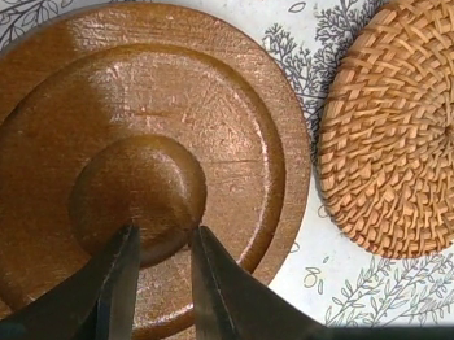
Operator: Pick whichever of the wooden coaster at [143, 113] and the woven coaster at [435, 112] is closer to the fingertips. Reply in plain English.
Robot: I'd say the wooden coaster.
